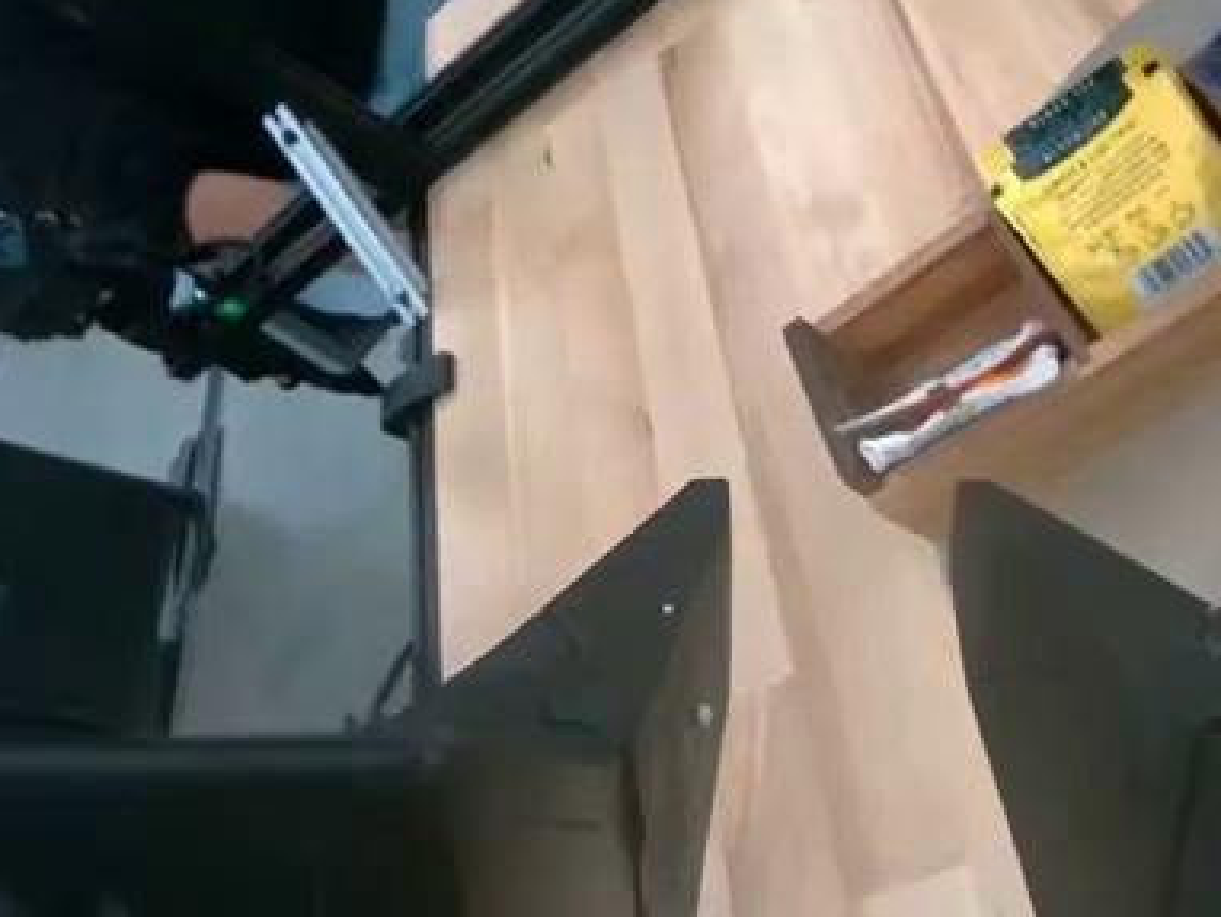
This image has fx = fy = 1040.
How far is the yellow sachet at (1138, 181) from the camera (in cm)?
31.6
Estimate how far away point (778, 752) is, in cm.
37.9
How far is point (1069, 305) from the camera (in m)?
0.349
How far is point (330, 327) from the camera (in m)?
1.481
